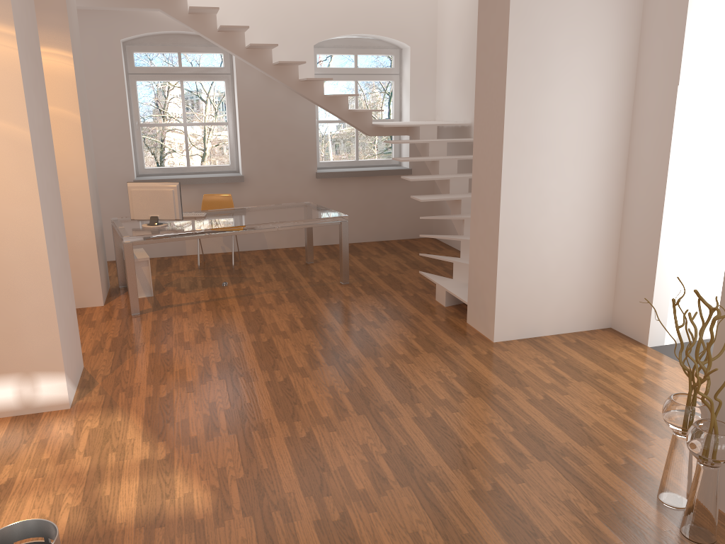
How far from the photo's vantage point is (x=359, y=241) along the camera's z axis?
345 inches

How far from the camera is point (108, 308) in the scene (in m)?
6.06

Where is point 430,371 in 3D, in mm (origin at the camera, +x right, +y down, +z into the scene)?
(498, 724, 4572)

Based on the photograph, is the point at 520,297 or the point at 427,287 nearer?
the point at 520,297

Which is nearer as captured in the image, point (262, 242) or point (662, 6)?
point (662, 6)

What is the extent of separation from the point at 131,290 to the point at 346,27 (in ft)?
14.4

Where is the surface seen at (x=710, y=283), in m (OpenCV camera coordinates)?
(2.78, 0.09, 5.02)

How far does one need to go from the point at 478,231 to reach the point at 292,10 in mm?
4262

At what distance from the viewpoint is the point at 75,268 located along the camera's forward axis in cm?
597

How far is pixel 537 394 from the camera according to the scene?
4204mm

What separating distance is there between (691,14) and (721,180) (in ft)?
4.15

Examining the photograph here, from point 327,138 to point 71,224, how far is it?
17.4ft

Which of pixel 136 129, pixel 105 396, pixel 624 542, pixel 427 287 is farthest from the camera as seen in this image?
pixel 136 129

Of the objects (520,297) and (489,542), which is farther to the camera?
(520,297)

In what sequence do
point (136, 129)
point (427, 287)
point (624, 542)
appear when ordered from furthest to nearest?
1. point (136, 129)
2. point (427, 287)
3. point (624, 542)

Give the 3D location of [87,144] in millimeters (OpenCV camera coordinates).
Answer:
(-2617, -1209, 5974)

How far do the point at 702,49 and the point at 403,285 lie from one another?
347 centimetres

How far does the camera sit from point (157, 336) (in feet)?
17.4

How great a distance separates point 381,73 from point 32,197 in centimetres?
584

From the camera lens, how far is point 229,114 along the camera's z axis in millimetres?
8164

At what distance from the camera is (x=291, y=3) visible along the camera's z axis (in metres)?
7.74

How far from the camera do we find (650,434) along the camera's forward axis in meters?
3.68

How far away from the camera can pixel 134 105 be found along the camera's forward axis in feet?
25.7
